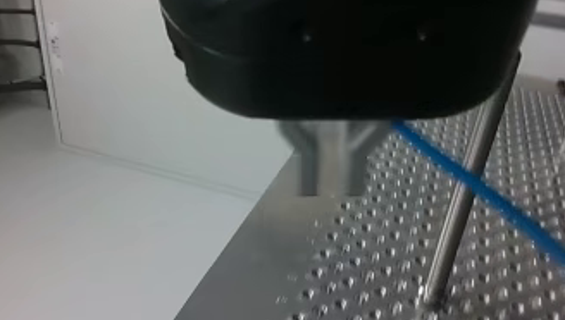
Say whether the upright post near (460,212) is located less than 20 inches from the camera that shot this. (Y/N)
Y
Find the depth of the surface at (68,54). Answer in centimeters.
152.8 centimeters, roughly.
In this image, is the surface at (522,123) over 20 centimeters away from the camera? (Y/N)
Y
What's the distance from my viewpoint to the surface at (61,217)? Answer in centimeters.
About 140.6 centimeters from the camera.
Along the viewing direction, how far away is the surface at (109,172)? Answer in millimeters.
Maybe 1602 millimeters.
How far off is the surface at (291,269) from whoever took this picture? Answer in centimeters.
I'd estimate 32.7 centimeters.
